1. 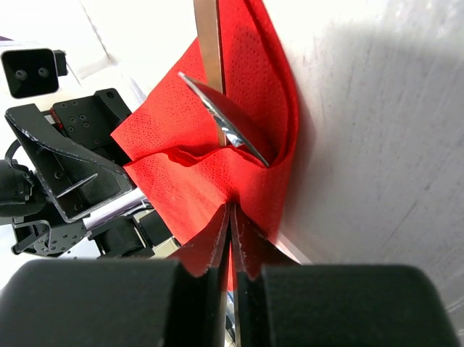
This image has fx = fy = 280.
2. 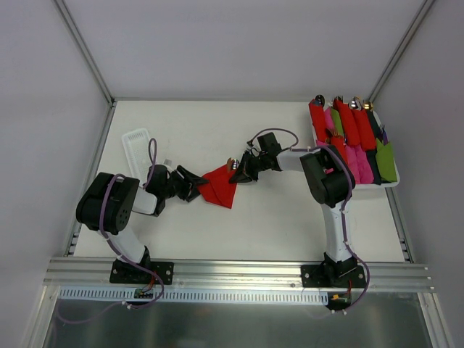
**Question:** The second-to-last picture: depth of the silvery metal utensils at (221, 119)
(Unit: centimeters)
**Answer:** 8.9 centimeters

